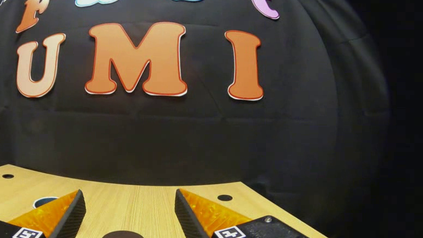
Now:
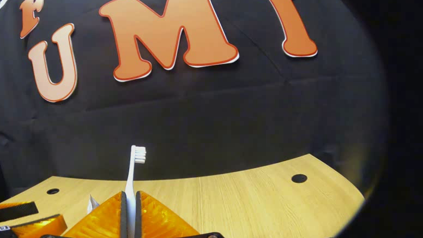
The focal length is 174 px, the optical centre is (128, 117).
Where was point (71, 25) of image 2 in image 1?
[63, 35]
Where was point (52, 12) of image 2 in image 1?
[51, 18]
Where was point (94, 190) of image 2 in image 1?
[44, 182]
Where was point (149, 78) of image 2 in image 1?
[112, 95]
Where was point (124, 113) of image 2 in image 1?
[83, 120]
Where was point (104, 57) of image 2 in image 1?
[82, 70]
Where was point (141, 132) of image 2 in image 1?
[95, 139]
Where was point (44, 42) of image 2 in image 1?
[36, 43]
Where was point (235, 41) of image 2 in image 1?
[187, 79]
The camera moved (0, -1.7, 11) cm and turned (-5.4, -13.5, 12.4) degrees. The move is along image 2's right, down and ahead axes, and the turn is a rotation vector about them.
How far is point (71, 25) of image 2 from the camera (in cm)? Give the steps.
In image 1: (63, 35)
Lens distortion: too large to triangulate
Estimated depth: about 51.6 cm
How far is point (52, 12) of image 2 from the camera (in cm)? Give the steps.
In image 1: (51, 18)
Lens distortion: too large to triangulate
Estimated depth: about 54.1 cm
